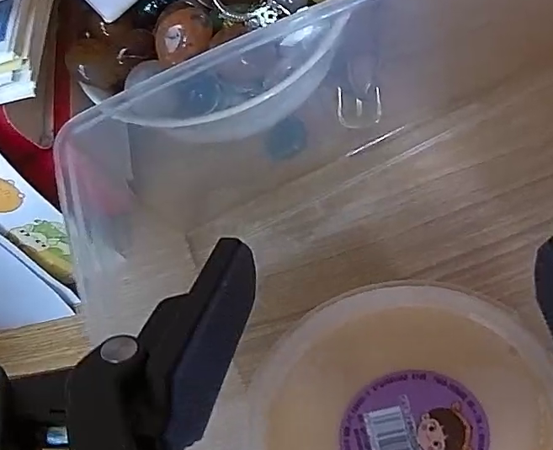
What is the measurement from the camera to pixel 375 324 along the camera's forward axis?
101 mm

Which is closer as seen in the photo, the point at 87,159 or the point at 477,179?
the point at 87,159

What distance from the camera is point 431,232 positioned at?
0.565ft

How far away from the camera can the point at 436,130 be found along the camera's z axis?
0.184m

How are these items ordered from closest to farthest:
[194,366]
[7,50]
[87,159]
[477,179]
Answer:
[194,366] → [7,50] → [87,159] → [477,179]

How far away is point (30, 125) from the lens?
139mm

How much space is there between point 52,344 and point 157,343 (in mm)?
129

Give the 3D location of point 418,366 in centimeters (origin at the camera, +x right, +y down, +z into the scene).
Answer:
(2.6, 2.9, 9.7)

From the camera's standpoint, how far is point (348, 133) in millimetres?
186

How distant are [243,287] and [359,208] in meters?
0.080

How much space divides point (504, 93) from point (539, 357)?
0.411 ft

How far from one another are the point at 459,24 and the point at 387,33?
27mm

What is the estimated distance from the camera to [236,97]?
0.147 m

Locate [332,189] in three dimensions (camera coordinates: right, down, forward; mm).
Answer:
(20, -13, 187)

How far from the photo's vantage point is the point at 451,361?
9.6 centimetres

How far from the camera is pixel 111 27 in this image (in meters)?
0.155

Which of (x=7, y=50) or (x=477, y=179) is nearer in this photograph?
(x=7, y=50)

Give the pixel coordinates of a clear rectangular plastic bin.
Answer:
(230, 76)
